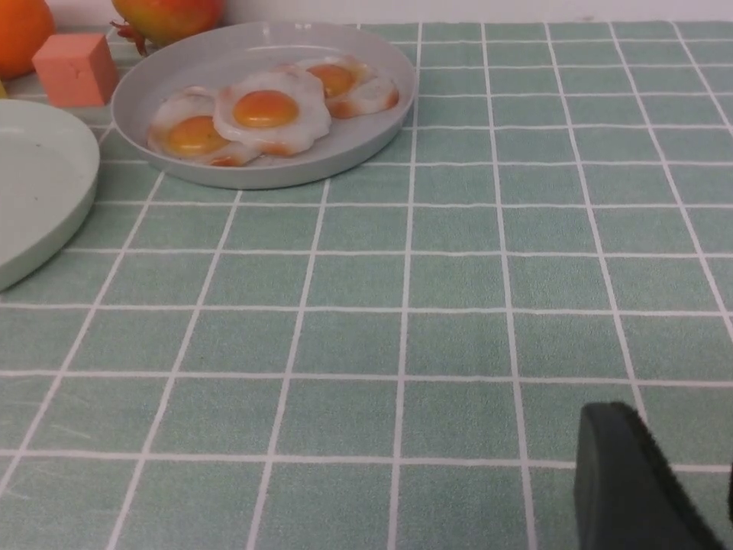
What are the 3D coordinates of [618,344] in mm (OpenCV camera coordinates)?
(109, 30, 295)

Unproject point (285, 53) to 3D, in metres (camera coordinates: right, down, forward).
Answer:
(-0.058, -0.160, 0.508)

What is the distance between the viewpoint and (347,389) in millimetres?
287

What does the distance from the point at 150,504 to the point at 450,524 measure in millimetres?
108

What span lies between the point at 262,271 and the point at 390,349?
3.23 inches

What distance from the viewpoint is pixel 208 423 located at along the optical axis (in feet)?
0.916

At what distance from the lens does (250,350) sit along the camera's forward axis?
306 mm

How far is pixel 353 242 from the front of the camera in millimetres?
357

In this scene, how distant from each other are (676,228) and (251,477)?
24.3 centimetres

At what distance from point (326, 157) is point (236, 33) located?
7.08 inches

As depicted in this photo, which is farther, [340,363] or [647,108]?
[647,108]

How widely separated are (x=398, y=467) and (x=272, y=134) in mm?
228

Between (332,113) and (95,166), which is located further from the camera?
(332,113)

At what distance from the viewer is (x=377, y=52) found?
48.9 cm

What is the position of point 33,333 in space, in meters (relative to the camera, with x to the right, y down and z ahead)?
(-0.149, 0.026, 0.322)

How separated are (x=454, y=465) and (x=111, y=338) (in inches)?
6.45

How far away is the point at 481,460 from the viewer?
0.258 meters

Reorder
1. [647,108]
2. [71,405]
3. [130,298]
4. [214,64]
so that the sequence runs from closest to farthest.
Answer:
[71,405] → [130,298] → [647,108] → [214,64]

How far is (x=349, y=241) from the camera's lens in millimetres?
357

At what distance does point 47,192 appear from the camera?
1.289ft

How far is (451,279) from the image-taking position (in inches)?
13.07

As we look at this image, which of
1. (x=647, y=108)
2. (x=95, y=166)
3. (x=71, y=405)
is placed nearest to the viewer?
(x=71, y=405)

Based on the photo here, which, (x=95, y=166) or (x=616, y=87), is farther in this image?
(x=616, y=87)
